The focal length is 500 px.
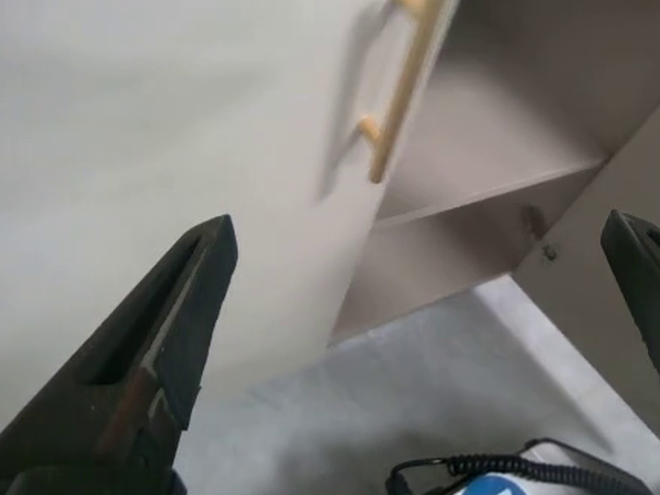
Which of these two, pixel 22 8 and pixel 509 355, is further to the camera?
pixel 509 355

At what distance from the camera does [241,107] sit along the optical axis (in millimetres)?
293

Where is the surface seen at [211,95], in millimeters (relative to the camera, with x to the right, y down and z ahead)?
(-63, -82, 278)

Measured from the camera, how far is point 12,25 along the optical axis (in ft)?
0.694

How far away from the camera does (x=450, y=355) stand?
0.874m

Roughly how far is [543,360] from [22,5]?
3.051 feet

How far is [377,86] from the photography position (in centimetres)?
32.0

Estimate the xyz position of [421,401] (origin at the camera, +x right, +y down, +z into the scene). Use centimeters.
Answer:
(15.6, 26.1, 82.5)

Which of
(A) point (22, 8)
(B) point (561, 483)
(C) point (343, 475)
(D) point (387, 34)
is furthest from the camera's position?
(C) point (343, 475)

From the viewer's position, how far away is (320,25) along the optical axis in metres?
0.266

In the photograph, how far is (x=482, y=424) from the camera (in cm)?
82.8

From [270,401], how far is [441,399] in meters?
0.288

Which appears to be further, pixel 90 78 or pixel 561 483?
pixel 561 483

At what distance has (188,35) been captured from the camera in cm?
24.3

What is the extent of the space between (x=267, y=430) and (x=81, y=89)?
615 mm

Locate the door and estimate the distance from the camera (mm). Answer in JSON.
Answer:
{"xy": [128, 127], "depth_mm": 274}

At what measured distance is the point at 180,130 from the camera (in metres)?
0.289

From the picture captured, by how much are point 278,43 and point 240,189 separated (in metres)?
0.116

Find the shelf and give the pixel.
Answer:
(486, 186)
